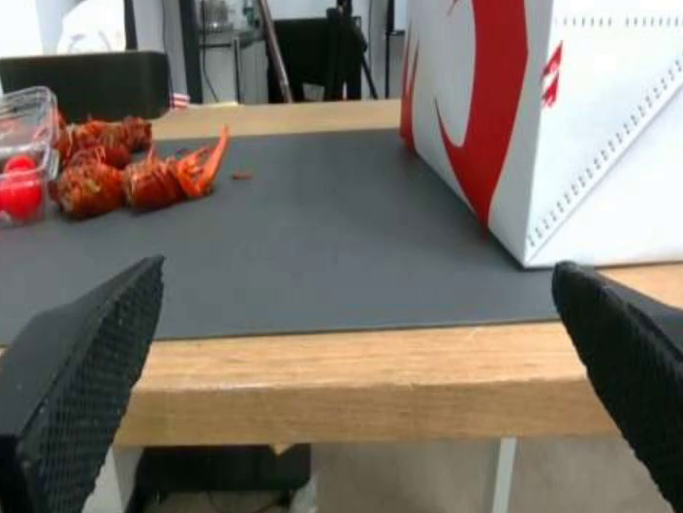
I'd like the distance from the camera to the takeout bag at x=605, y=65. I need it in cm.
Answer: 23.6
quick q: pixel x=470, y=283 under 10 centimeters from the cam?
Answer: No
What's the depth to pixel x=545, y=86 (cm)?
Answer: 23.3
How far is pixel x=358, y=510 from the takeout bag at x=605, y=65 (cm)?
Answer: 110.1
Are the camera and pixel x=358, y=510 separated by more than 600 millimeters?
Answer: Yes
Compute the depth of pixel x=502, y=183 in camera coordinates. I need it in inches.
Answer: 10.8
